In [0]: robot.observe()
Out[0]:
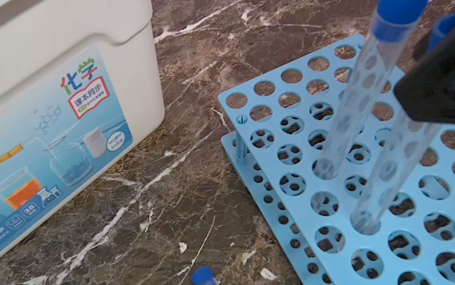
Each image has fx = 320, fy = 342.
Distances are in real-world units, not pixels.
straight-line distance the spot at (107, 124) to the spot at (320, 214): 17.1 cm
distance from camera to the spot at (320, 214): 20.6 cm
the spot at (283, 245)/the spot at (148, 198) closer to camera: the spot at (283, 245)
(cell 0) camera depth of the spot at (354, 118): 17.1 cm
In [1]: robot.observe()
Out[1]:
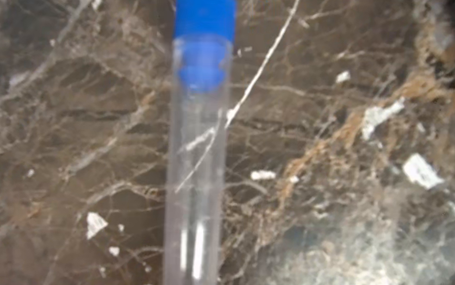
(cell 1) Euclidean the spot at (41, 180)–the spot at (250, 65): 6.8 cm
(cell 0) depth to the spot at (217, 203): 26.8 cm
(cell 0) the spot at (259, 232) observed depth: 25.1 cm
